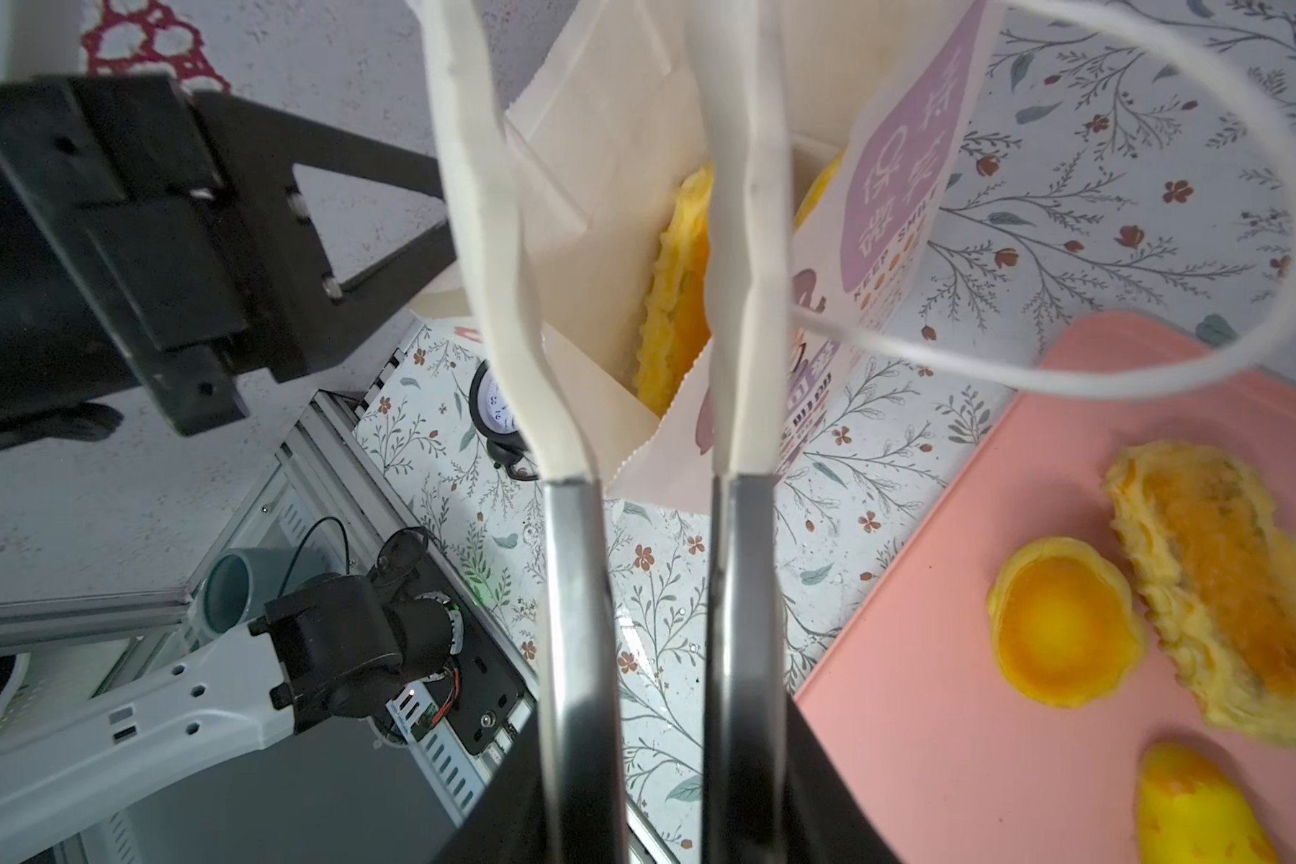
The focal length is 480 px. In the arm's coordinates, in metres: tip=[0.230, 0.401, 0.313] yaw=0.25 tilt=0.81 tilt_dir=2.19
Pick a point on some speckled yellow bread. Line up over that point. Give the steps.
Speckled yellow bread: at (1221, 568)
Spot straight below the gripper: (802, 600)
Error right in the picture: about 0.219 m
Error up in the picture: about 0.020 m
Picture right, in the arm's axes = (cos(yaw), sin(yaw)) = (cos(0.25), sin(0.25)) = (0.969, 0.247)
Picture up, in the arm's axes = (-sin(yaw), cos(yaw)) = (-0.247, 0.969)
Move = error right * picture right + error up * picture up = 0.219 * (0.969, 0.247) + 0.020 * (-0.247, 0.969) = (0.207, 0.073) m
Target = tip + move = (0.230, 0.401) + (0.207, 0.073) = (0.437, 0.474) m
Length of the move = sqrt(0.207^2 + 0.073^2) = 0.219 m
Lined up already (within 0.02 m)? 0.219 >= 0.02, so no
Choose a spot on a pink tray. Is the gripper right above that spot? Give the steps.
Pink tray: at (981, 775)
Spot straight below the gripper: (802, 600)
Error right in the picture: about 0.101 m
Error up in the picture: about -0.095 m
Picture right, in the arm's axes = (cos(yaw), sin(yaw)) = (cos(0.25), sin(0.25)) = (0.969, 0.247)
Picture up, in the arm's axes = (-sin(yaw), cos(yaw)) = (-0.247, 0.969)
Move = error right * picture right + error up * picture up = 0.101 * (0.969, 0.247) + (-0.095) * (-0.247, 0.969) = (0.121, -0.067) m
Target = tip + move = (0.230, 0.401) + (0.121, -0.067) = (0.351, 0.334) m
Length of the move = sqrt(0.121^2 + (-0.067)^2) = 0.138 m
Lined up (within 0.02 m)? 0.138 >= 0.02, so no
